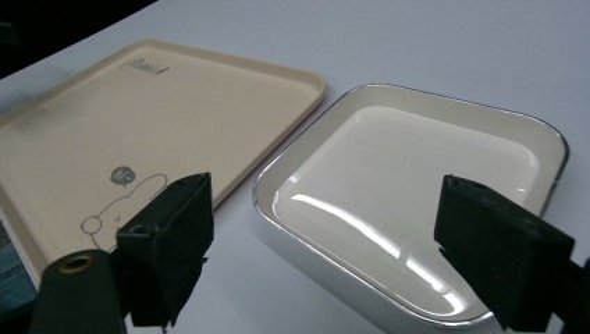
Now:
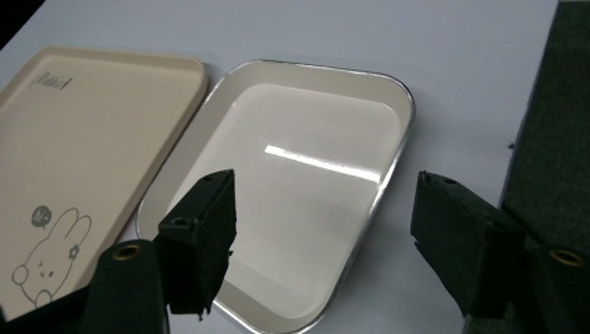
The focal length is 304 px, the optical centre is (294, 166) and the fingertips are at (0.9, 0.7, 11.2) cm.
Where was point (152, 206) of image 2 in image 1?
[267, 184]
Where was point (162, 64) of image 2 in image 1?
[273, 73]
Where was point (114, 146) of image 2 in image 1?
[214, 130]
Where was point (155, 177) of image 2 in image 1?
[262, 163]
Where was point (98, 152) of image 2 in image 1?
[194, 131]
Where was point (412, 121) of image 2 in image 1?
[561, 171]
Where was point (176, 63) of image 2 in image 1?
[290, 74]
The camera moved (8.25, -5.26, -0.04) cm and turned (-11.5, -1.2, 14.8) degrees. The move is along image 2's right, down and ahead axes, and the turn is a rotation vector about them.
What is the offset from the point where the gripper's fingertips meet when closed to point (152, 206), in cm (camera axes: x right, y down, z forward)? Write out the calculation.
In image 1: (267, 184)
Lens distortion: small
Corrected for the turn = (267, 184) rotated by (11.5, 1.2, -14.8) degrees = (271, 129)
Disparity in x = 271 - 152 = 119 px
Pixels from centre = 271 - 294 = -23 px
Depth = (focal length * move right - pixels from centre * move ahead) / disparity = (304 * 8.25 - (-23) * (-0.04)) / 119 = (2508 - 0.92) / 119 = 2507.08 / 119 = 21.1 cm
Right of the camera = (x - centre x) * depth / focal length = (152 - 294) * 21.1 / 304 = -9.9 cm
Down from the camera = (y - centre y) * depth / focal length = (206 - 166) * 21.1 / 304 = 2.8 cm
Offset = (right, down, depth) - fingertips = (-9.9, 2.8, 21.1) - (0.9, 0.7, 11.2) = (-10.8, 2.1, 9.9) cm
If I closed now, would that point be between the fingertips? no
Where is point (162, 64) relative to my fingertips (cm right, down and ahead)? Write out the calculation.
In image 1: (273, 73)
Lens distortion: small
Corrected for the turn = (273, 73) rotated by (11.5, 1.2, -14.8) degrees = (245, 11)
Disparity in x = 245 - 162 = 83 px
Pixels from centre = 245 - 294 = -49 px
Depth = (focal length * move right - pixels from centre * move ahead) / disparity = (304 * 8.25 - (-49) * (-0.04)) / 83 = (2508 - 1.96) / 83 = 2506.04 / 83 = 30.2 cm
Right of the camera ~ -13.3 cm
Down from the camera ~ -10.2 cm
Offset = (right, down, depth) - fingertips = (-13.3, -10.2, 30.2) - (0.9, 0.7, 11.2) = (-14.2, -10.9, 19.0) cm
If I closed now, would that point be between the fingertips? no
